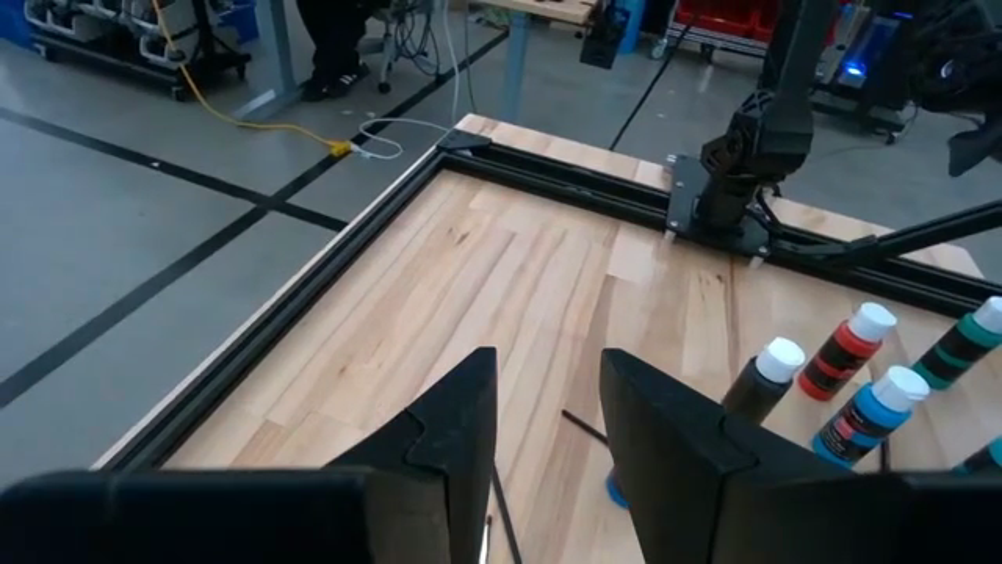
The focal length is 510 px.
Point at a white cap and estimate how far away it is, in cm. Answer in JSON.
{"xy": [780, 359], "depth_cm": 36.3}
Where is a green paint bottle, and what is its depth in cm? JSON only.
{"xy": [968, 342], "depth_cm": 46.3}
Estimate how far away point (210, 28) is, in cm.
246.4
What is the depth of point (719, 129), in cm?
306.1
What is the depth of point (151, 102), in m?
2.440
